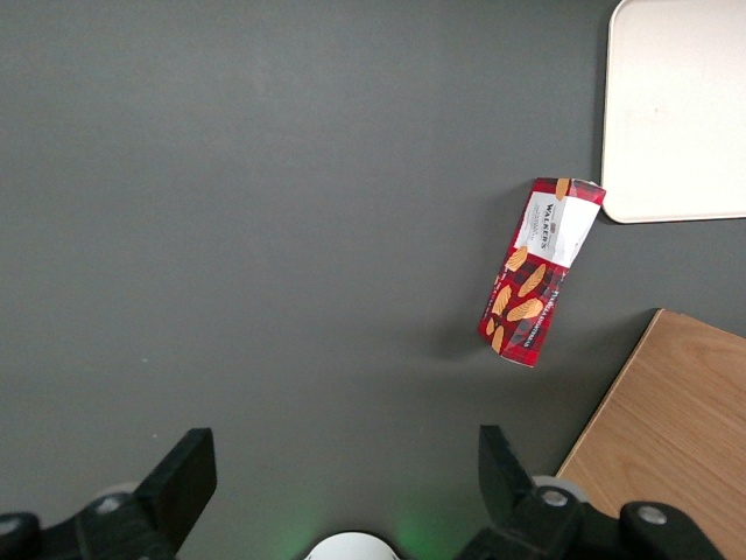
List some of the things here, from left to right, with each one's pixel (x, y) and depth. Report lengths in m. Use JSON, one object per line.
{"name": "red shortbread packet", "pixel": [558, 215], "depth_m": 0.486}
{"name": "brown wooden board", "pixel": [670, 428], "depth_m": 0.499}
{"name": "white tray", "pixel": [675, 131], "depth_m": 0.556}

